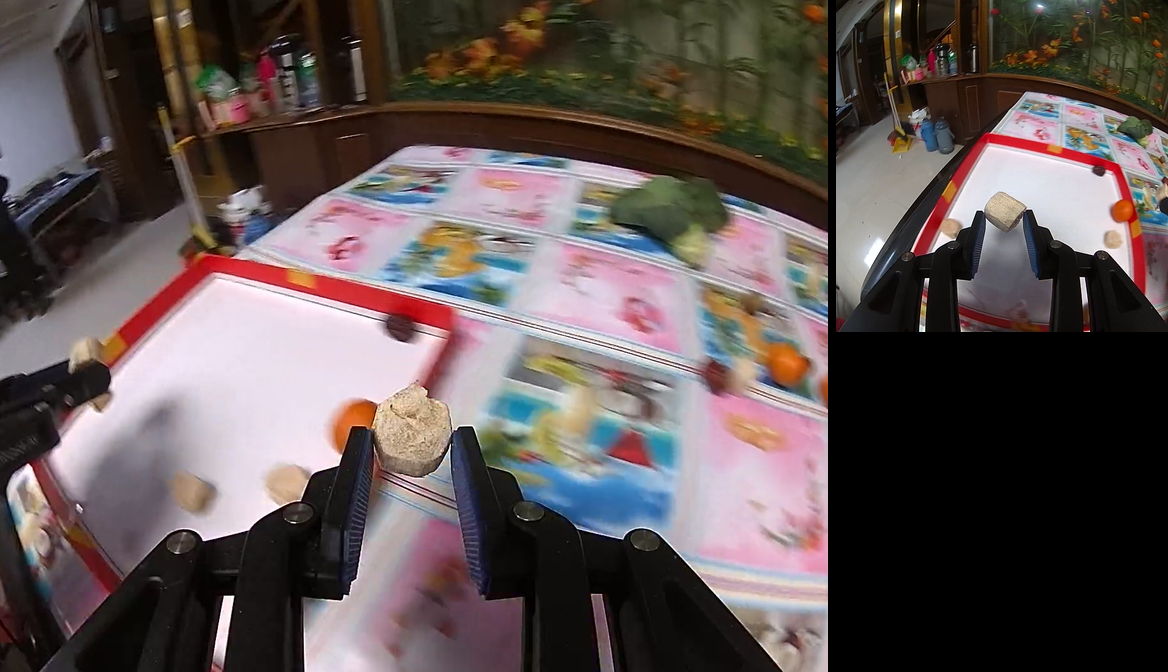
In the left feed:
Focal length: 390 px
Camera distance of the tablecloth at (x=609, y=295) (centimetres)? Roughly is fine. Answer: 30 cm
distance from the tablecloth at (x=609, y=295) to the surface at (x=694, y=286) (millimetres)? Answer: 103 mm
